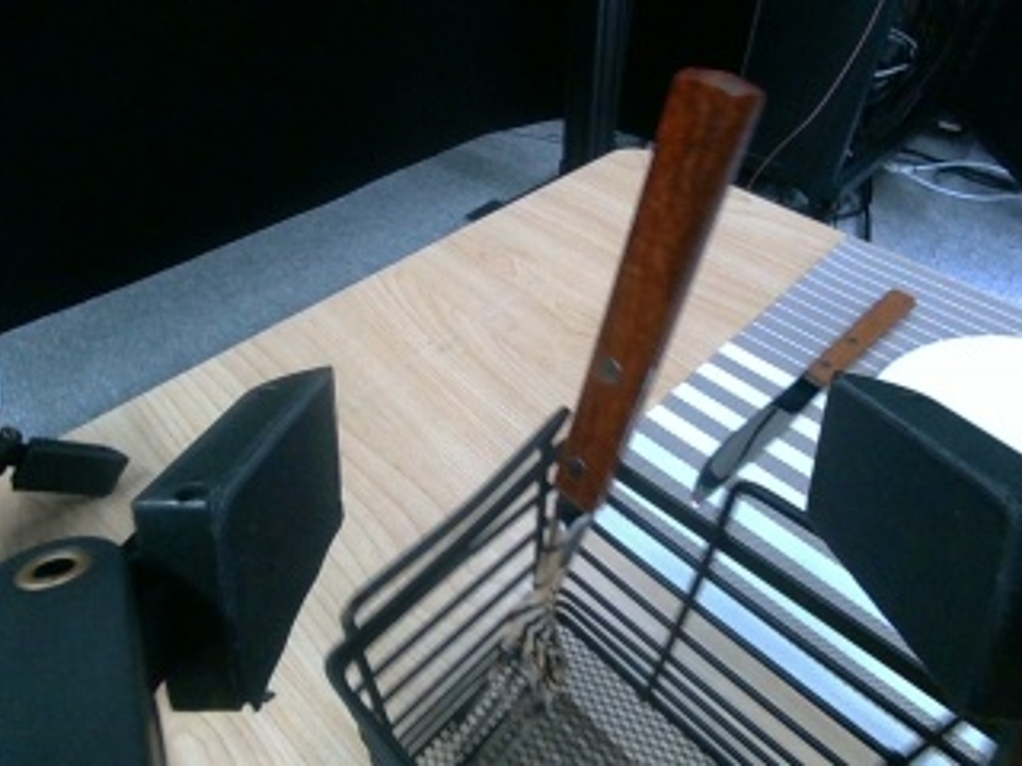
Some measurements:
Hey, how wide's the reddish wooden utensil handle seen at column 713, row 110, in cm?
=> 1.4 cm.
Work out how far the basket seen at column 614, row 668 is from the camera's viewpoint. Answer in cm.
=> 25.3 cm.
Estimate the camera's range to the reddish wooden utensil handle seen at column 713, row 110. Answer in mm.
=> 121 mm.
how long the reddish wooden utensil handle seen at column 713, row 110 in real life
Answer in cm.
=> 9.7 cm.
